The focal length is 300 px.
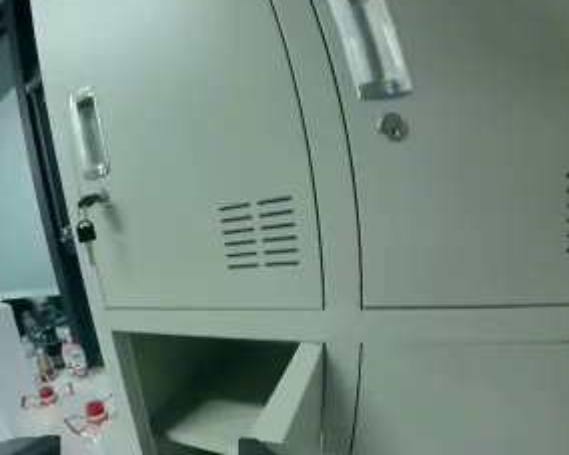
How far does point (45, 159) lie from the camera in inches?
44.79

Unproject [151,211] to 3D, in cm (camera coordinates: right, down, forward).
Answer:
(-13.4, -2.1, 30.0)

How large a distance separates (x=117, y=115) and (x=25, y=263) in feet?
5.68

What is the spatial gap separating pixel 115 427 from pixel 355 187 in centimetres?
96.8

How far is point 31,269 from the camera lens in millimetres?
1349

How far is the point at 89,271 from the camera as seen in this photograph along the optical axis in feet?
1.06

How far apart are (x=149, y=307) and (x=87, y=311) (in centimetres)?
129.6

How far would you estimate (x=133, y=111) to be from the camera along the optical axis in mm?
291

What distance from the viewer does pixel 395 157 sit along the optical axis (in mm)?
257

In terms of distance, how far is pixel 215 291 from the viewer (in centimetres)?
29.5

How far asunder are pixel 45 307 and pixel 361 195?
2.13 metres

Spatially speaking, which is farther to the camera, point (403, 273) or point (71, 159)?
point (71, 159)

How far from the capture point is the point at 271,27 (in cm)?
26.0

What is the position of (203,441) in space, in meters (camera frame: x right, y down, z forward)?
(-0.099, 0.326, 0.387)

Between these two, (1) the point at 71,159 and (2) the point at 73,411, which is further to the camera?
(2) the point at 73,411

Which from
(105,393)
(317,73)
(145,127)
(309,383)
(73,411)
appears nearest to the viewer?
(309,383)

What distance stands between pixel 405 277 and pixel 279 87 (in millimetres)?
183

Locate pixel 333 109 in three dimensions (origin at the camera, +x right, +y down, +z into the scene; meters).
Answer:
(0.042, -0.094, 0.260)

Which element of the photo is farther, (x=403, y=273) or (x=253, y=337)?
(x=253, y=337)

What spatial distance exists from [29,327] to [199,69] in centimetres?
237.7

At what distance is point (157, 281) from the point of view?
30.7 cm

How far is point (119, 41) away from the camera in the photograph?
0.28m

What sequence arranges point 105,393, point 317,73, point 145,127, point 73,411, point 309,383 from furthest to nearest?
point 105,393
point 73,411
point 145,127
point 317,73
point 309,383
